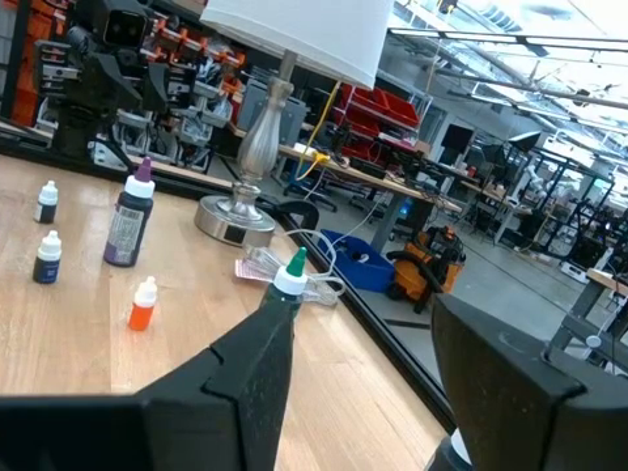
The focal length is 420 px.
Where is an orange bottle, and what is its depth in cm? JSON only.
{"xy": [147, 289], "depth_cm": 36.1}
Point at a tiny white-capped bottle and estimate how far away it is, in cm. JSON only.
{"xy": [49, 195], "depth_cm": 46.1}
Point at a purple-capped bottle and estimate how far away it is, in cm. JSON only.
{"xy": [132, 209], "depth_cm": 43.0}
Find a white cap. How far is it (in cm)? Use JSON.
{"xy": [51, 242], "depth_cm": 36.7}
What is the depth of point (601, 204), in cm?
442.8
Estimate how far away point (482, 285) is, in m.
3.569
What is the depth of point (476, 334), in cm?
8.1
